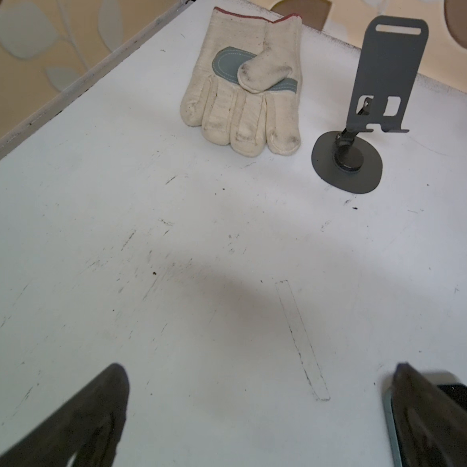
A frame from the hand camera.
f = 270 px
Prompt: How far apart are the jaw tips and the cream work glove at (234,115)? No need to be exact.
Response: Roughly 10 inches.

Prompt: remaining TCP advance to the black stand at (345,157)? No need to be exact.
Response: Roughly 9 inches.

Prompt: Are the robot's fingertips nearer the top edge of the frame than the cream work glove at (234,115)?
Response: No.

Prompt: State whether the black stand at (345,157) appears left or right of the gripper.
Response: Right.

